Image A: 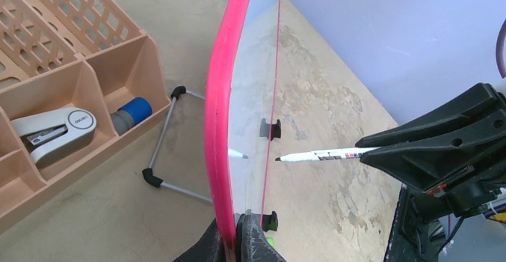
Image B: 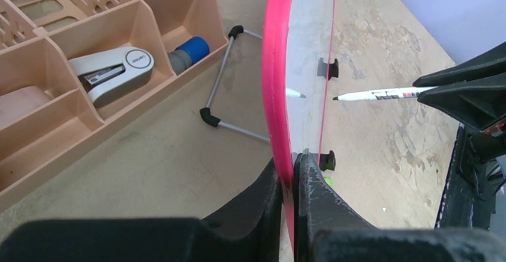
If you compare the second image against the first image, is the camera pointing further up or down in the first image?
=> Up
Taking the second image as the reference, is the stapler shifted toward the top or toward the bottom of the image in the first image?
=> Toward the bottom
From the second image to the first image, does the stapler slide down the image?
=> Yes
